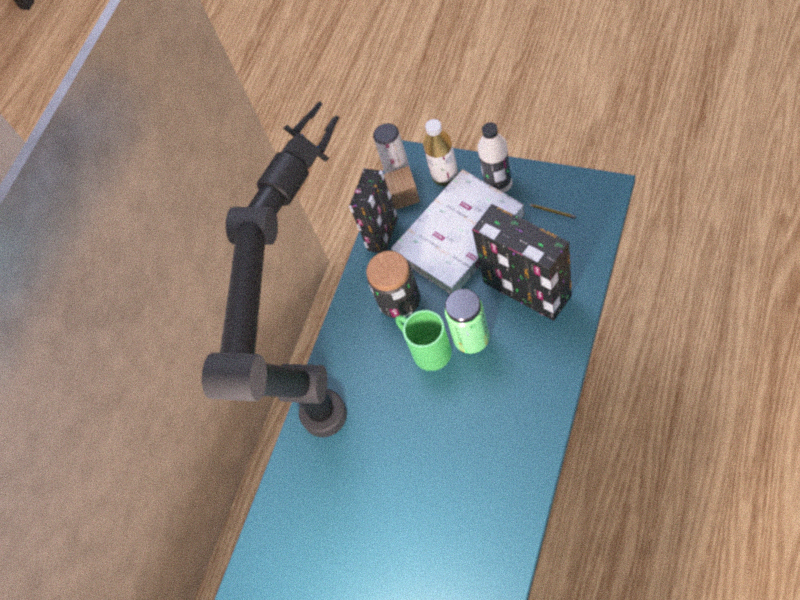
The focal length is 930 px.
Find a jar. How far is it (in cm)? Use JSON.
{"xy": [467, 321], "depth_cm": 161.8}
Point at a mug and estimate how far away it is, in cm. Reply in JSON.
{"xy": [423, 334], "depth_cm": 174.7}
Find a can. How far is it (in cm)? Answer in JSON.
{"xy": [390, 147], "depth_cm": 184.5}
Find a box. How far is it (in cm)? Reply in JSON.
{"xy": [374, 210], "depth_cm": 176.2}
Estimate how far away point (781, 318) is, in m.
2.35
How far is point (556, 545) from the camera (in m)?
2.19
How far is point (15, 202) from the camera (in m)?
1.45
